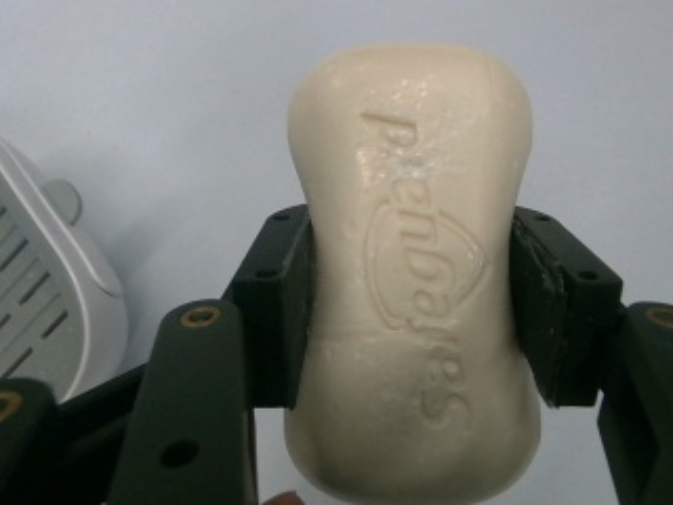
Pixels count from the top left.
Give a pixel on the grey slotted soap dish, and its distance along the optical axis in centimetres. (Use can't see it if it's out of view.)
(5, 261), 18.6 cm

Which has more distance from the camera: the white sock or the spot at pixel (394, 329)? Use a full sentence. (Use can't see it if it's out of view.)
can't see it

